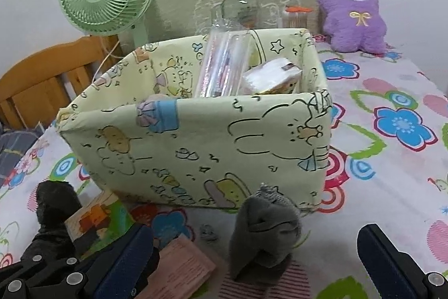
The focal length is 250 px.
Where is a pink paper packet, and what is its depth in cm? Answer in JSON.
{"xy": [172, 278], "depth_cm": 14.3}
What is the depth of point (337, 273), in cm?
14.3
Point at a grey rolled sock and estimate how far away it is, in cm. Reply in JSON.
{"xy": [263, 238], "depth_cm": 11.1}
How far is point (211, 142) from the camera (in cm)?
14.3
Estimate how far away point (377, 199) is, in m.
0.182
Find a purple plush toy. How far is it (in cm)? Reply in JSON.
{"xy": [353, 11], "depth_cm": 39.9}
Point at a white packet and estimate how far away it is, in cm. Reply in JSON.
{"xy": [271, 77], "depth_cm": 18.5}
